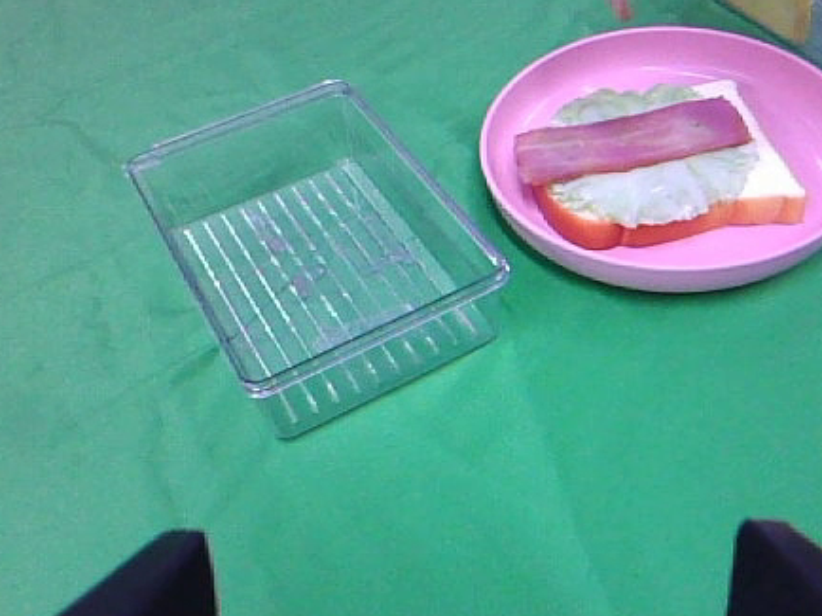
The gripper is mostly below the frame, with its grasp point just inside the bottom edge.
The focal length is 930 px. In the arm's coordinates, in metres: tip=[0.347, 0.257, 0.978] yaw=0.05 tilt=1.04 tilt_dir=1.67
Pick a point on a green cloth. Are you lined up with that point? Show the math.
Green cloth: pixel (474, 575)
Spot straight below the gripper: below the image
Offset right in the image ≈ -0.010 m
Offset up in the image ≈ 0.117 m
Image right, in the arm's axes = (cos(yaw), sin(yaw)) = (cos(0.05), sin(0.05)) = (0.999, 0.050)
Image up, in the arm's axes = (-sin(yaw), cos(yaw)) = (-0.050, 0.999)
Move = offset right × image right + offset up × image up = -0.010 × (0.999, 0.050) + 0.117 × (-0.050, 0.999) = (-0.016, 0.116) m
Target = tip + move = (0.347, 0.257) + (-0.016, 0.116) = (0.331, 0.373) m
Length of the move = √((-0.016)² + 0.116²) = 0.117 m
Lined up (within 0.02 m)? 0.117 ≥ 0.02, so no
